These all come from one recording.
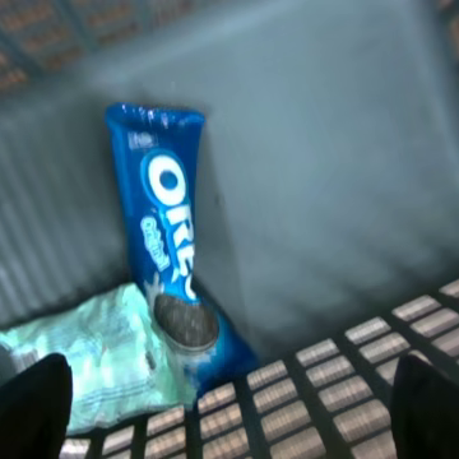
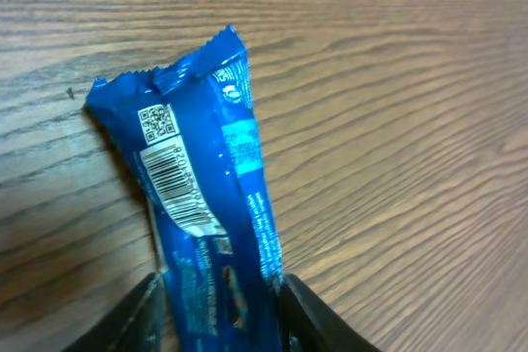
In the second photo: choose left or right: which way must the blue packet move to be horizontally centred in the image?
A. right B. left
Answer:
A
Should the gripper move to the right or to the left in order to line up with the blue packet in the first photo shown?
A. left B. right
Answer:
A
